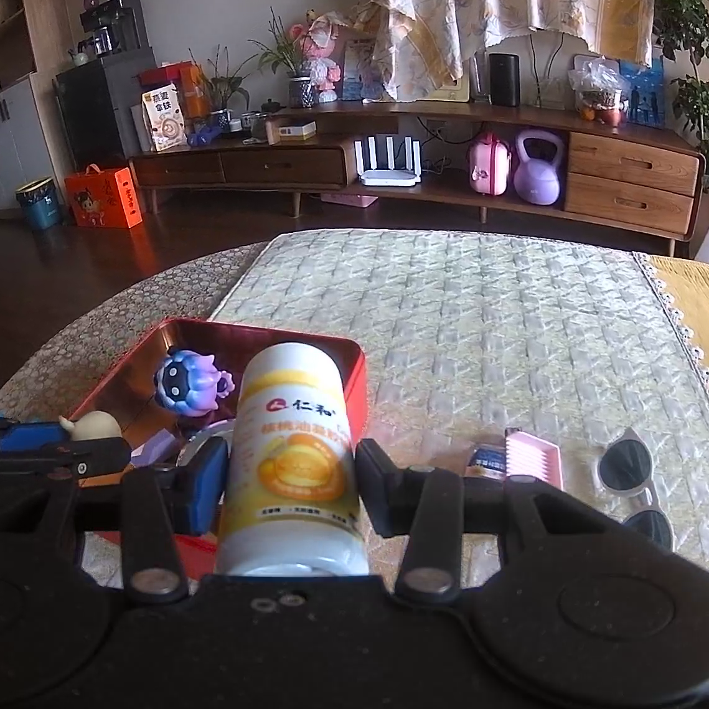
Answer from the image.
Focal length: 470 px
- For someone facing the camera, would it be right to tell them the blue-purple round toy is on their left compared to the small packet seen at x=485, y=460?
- no
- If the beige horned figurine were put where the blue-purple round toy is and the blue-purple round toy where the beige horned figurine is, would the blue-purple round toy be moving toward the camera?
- yes
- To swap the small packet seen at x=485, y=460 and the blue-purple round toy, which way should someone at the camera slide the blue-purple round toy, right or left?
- right
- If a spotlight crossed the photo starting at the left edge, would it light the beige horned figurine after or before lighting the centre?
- before
